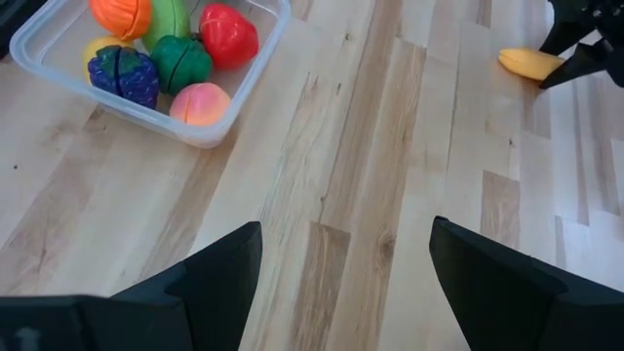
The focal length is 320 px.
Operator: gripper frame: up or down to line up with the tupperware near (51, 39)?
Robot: up
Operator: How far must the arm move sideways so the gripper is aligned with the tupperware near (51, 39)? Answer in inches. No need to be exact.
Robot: left 9 inches
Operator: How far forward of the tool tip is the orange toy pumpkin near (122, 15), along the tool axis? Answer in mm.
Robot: 188 millimetres
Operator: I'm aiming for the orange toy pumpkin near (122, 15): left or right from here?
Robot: left
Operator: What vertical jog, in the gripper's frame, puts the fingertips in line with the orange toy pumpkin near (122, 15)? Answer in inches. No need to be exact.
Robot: up 4 inches
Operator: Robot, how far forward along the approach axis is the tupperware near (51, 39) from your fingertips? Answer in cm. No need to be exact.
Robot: 17 centimetres
